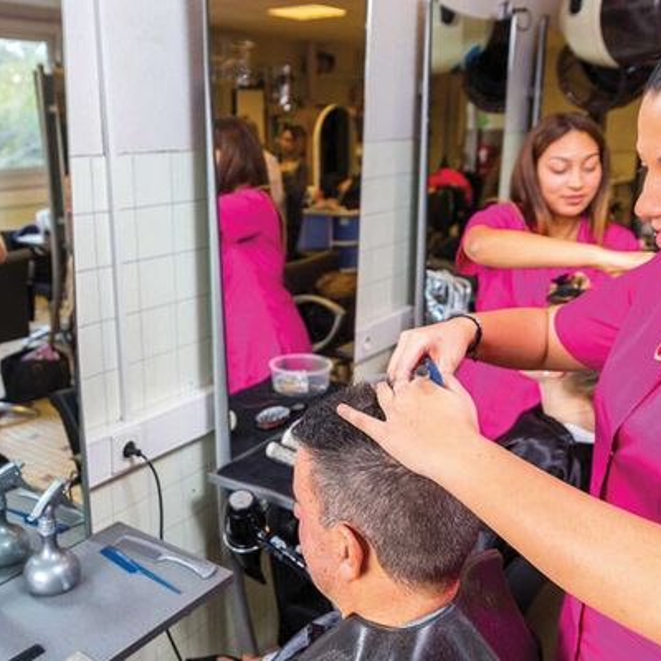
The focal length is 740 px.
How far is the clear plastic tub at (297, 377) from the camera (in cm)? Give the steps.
Endpoints: (270, 375), (332, 375)
True span ≈ 17.8 cm
Apparent span = 332 − 270 = 62 px
Distance = focal length × true span / apparent span = 740 × 17.8 / 62 = 212.5 cm
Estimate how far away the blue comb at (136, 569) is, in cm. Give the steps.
Endpoints: (104, 546), (176, 594)
True span ≈ 16.4 cm
Apparent span = √((176 − 104)² + (594 − 546)²) = 87 px
Distance = focal length × true span / apparent span = 740 × 16.4 / 87 = 139.5 cm
